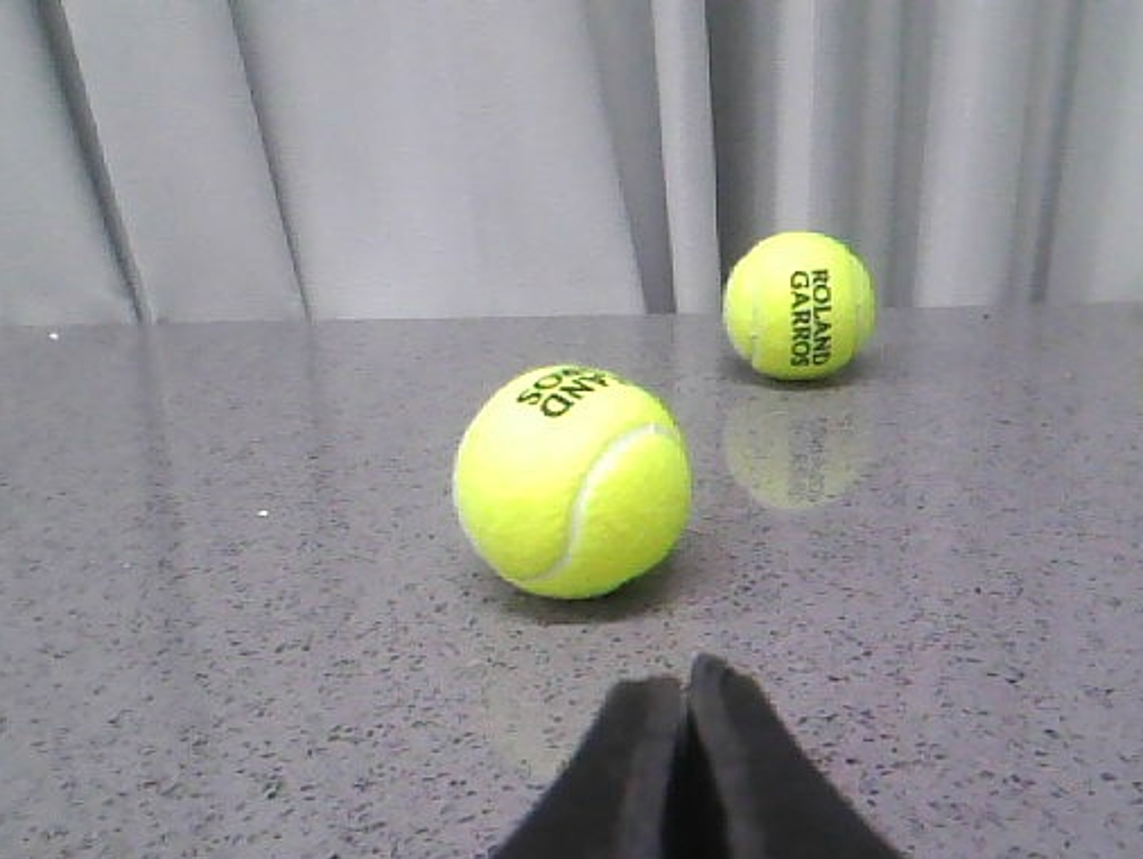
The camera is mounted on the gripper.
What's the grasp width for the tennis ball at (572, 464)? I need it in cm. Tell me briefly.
roughly 6.7 centimeters
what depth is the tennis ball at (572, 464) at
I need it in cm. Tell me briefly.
Estimated at 29.5 centimeters.
